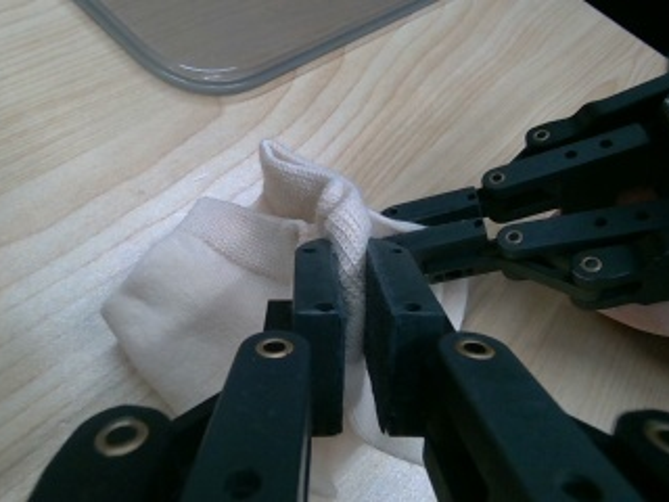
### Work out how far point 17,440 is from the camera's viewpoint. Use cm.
11.2

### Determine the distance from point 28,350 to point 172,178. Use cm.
7.6

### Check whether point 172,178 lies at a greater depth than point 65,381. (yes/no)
yes

